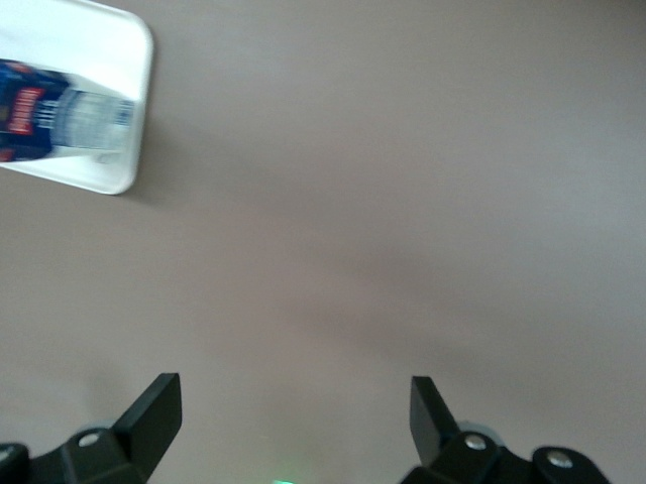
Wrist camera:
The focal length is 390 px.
### Figure out whether the point at <217, 303> or the point at <150, 396> is nearer the camera.
the point at <150, 396>

### Figure out whether the point at <577, 351> or the point at <552, 129> is nearer the camera.
the point at <552, 129>

### Give the depth of the point at <476, 324> relative to the camera.
56.2 cm

### Is the gap between the camera and the point at <109, 179> smaller than 110 cm? True or false?
true

